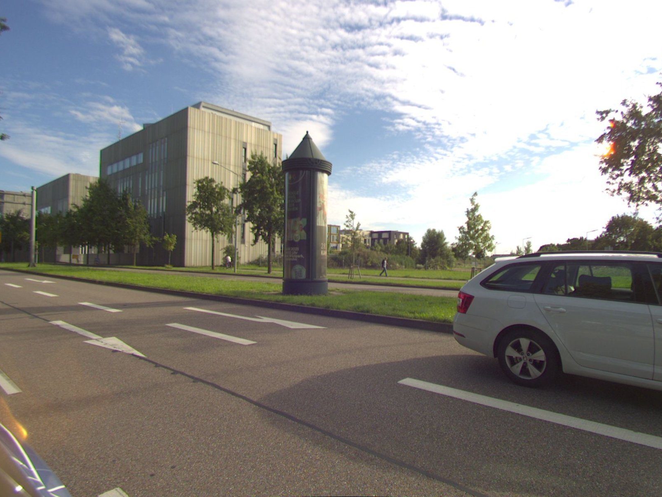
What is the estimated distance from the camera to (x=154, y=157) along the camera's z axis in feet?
232

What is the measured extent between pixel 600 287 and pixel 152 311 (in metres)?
10.3

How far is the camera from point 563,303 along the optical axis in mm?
4189

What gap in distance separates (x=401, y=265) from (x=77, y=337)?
61314 mm

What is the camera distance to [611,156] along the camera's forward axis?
18.0 metres

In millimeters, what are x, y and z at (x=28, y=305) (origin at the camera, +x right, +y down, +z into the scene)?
(-9089, 1663, 12864)

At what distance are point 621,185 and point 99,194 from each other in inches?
2583

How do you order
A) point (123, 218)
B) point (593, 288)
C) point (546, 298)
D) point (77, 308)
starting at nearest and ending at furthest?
1. point (546, 298)
2. point (593, 288)
3. point (77, 308)
4. point (123, 218)

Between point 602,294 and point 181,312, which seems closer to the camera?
point 602,294

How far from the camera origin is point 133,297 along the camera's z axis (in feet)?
49.5

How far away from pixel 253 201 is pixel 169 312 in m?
25.2

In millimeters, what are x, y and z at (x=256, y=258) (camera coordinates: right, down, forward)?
(-12673, 1648, 71342)

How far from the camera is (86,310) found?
11.5 meters

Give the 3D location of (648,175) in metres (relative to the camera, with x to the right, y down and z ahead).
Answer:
(15.70, -3.51, 19.72)

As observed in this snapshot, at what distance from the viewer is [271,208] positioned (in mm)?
34785

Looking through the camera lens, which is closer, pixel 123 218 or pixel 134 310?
pixel 134 310

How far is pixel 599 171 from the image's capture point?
19734 millimetres

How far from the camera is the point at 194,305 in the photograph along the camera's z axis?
494 inches

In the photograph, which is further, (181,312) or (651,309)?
(181,312)

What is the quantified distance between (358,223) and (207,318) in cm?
2039

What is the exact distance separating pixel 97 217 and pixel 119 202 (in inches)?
189

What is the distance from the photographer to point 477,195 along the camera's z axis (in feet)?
76.5

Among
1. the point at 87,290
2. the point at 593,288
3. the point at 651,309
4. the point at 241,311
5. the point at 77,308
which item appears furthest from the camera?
the point at 87,290
